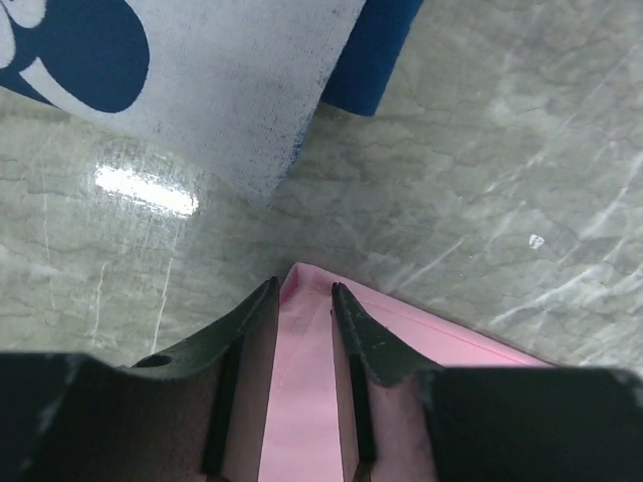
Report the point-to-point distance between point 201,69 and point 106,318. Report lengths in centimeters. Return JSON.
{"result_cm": 10.8}

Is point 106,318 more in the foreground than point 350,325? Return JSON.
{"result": false}

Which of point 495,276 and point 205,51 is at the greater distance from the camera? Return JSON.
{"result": "point 495,276"}

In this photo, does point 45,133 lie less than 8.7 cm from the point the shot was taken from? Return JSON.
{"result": false}

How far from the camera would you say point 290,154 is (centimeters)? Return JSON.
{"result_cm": 10.2}

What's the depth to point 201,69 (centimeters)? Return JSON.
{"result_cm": 9.1}

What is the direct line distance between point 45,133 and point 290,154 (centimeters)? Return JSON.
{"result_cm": 8.1}

